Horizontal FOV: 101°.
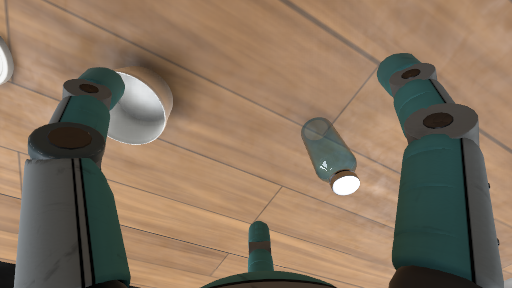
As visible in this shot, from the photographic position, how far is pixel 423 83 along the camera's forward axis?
9.9 centimetres

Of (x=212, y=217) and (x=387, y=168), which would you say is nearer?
(x=387, y=168)

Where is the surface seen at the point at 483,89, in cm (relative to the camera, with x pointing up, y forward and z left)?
(8.2, 31.9, -34.4)

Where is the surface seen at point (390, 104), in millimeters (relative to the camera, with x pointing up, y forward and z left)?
(61, 328, -209)

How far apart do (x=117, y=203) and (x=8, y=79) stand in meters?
0.259

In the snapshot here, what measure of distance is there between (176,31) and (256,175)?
26.2 cm

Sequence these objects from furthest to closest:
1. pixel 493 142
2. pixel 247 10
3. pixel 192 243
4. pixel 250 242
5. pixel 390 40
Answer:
pixel 192 243, pixel 493 142, pixel 390 40, pixel 247 10, pixel 250 242

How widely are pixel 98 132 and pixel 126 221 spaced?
46.7 centimetres

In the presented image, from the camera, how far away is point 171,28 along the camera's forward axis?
26.5 centimetres

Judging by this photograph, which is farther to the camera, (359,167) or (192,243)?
(192,243)

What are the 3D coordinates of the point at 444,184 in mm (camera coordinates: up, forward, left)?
(-12, 63, -56)

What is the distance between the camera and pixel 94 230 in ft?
0.197

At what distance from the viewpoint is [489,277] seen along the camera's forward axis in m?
0.048

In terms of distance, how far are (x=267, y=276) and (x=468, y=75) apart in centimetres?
42.9

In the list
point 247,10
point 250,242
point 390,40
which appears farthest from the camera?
point 390,40

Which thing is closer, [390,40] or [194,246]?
[390,40]

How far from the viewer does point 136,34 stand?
267mm

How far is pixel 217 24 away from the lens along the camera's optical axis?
0.865 ft

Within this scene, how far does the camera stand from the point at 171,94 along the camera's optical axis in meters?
0.305

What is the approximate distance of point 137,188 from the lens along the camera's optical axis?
0.410m

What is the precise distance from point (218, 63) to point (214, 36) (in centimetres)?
3.3

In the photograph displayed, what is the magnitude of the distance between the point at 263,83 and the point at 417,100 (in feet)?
0.758

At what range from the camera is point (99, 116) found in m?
0.099
